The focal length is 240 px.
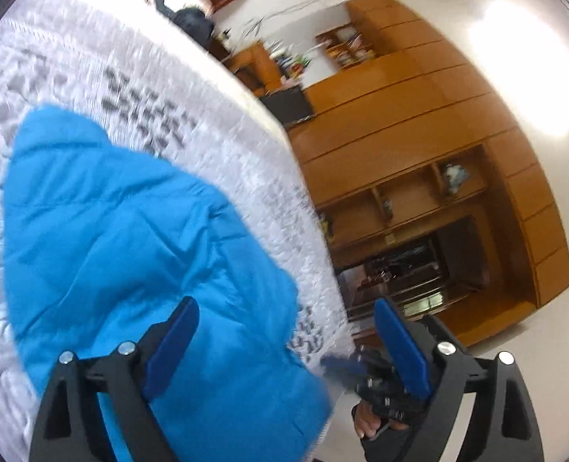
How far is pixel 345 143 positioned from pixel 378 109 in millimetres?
417

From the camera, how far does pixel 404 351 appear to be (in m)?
0.076

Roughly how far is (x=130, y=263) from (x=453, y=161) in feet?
6.774

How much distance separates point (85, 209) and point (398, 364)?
0.514 ft

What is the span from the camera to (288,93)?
6.228 ft

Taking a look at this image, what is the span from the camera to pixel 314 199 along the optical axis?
71.55 inches

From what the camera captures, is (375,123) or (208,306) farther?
(375,123)

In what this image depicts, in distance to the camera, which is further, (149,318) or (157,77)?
(157,77)

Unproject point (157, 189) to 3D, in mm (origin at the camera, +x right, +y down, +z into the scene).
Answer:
(-76, -25, 130)

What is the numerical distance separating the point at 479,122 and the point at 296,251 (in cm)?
190.1

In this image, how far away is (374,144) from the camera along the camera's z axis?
5.414ft

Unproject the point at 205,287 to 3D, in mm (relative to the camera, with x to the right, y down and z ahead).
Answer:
(-48, 34, 138)

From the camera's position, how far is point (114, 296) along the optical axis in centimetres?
8.7

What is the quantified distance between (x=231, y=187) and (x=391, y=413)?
0.389 m

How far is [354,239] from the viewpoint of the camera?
77.57 inches

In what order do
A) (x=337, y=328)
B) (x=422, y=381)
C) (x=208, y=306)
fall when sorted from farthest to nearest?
(x=337, y=328), (x=208, y=306), (x=422, y=381)

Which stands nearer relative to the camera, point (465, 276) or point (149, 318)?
point (149, 318)

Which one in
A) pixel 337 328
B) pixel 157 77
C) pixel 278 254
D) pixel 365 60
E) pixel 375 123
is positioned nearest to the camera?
pixel 157 77

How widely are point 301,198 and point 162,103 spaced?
1.799 feet

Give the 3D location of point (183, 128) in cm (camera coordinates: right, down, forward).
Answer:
(-15.1, -15.3, 31.5)

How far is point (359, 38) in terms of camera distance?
223.4 cm

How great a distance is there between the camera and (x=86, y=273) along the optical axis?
0.077 m

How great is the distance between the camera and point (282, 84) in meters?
2.058
